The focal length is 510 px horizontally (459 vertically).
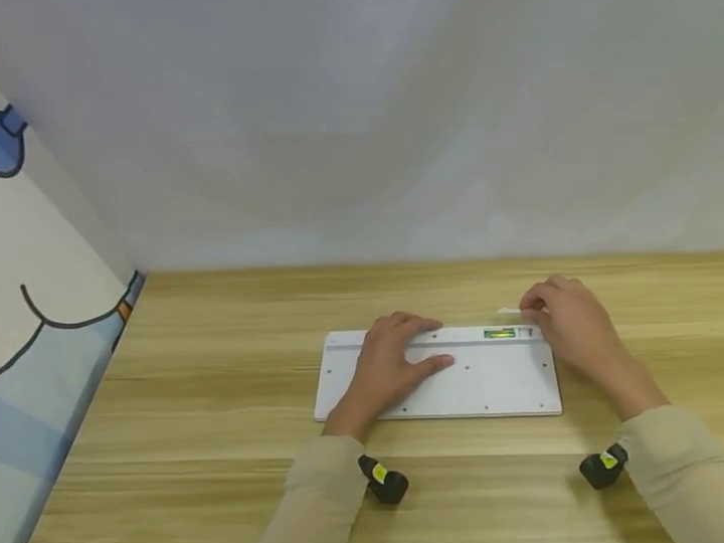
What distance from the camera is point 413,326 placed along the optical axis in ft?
1.97

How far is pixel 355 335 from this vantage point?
644 millimetres

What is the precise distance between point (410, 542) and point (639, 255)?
471 mm

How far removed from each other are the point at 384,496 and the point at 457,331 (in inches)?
8.71

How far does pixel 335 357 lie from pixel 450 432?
0.17 m

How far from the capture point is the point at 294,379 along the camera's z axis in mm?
652

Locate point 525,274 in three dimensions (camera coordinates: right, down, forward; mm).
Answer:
(220, 5, 667)

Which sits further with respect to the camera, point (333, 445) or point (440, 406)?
point (440, 406)

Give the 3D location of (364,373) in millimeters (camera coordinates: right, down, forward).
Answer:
(4, 124, 567)

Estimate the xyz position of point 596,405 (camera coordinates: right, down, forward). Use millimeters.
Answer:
(265, 169, 552)

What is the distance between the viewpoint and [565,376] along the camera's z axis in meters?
0.58

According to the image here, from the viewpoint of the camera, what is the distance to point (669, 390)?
0.55 metres

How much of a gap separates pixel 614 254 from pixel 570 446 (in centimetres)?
28.8

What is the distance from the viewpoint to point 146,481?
23.90 inches

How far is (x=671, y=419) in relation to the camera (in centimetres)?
40.9

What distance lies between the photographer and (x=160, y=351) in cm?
69.3

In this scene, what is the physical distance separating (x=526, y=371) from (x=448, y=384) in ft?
0.30

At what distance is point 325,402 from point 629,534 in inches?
13.67

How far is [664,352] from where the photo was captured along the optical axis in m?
0.58
